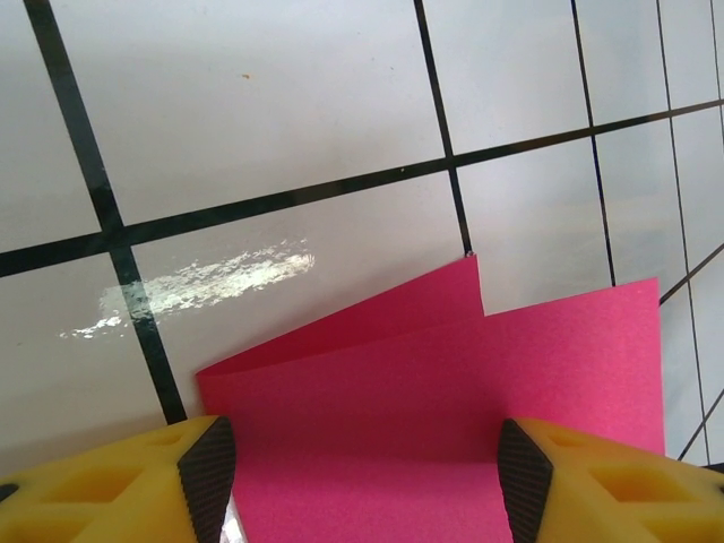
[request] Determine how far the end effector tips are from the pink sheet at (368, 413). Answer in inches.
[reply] approx. 0.2 in
